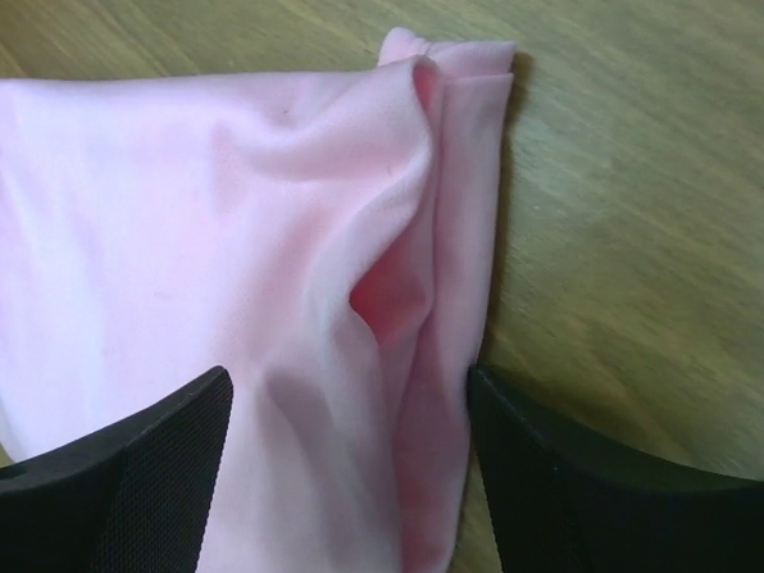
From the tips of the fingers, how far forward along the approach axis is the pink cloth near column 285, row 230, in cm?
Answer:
3.4 cm
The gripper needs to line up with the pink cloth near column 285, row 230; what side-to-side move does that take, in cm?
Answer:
left by 1.8 cm
